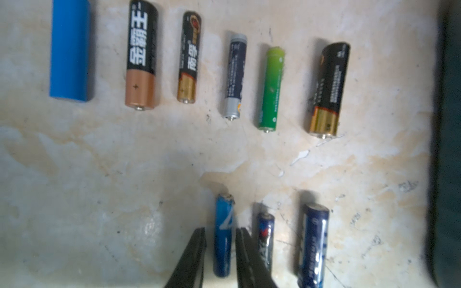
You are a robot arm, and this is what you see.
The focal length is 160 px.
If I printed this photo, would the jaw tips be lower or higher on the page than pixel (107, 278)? higher
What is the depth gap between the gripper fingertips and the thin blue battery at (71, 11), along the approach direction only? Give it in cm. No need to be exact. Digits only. 3
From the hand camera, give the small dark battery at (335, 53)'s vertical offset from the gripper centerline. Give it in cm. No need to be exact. up by 9
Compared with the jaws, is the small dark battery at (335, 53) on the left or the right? right
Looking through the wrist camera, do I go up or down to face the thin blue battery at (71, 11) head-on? up
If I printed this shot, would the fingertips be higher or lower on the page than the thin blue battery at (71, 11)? lower
